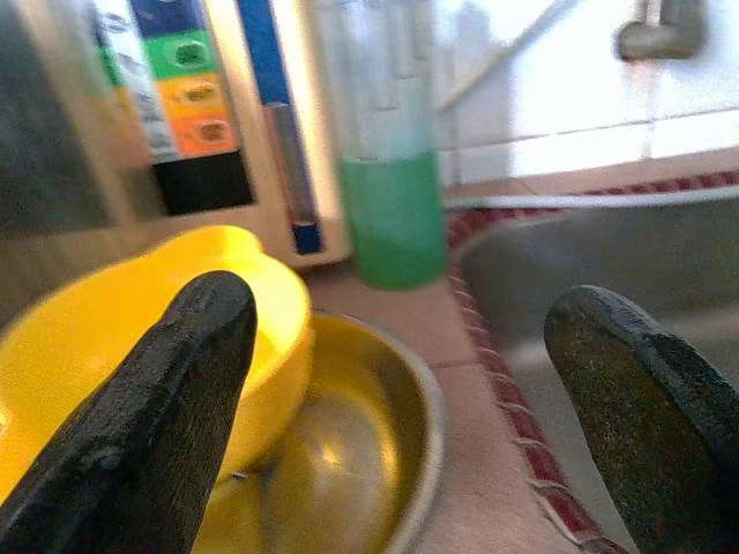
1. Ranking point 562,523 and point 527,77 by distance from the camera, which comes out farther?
point 527,77
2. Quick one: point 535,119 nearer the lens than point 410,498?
no
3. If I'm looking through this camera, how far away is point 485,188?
44.9 centimeters
